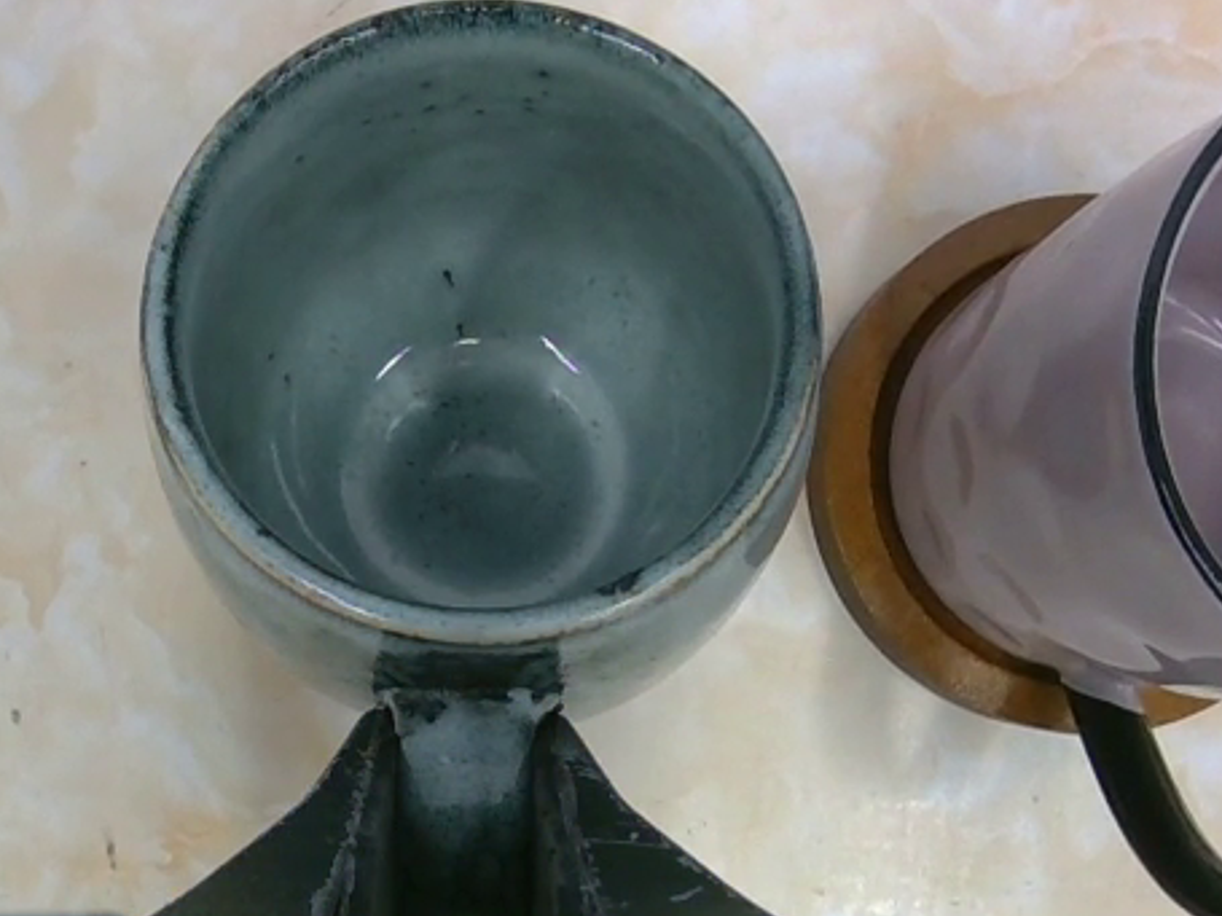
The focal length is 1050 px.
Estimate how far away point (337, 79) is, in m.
0.132
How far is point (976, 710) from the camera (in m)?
0.214
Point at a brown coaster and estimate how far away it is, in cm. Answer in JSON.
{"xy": [919, 635], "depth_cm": 20.9}
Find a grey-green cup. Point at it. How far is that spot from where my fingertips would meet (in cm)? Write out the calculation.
Where the fingertips would meet: pixel (471, 744), depth ≈ 14.9 cm
Grey-green cup: pixel (484, 312), depth ≈ 17.1 cm
Ahead = object depth - fingertip depth = 17.1 - 14.9 = 2.2 cm
Right of the fingertips ≈ 0.2 cm
Down from the fingertips ≈ -6.7 cm
Distance = sqrt(ahead^2 + right^2 + down^2) = sqrt(2.2^2 + 0.2^2 + (-6.7)^2) = 7.1 cm
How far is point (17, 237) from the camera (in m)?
0.216
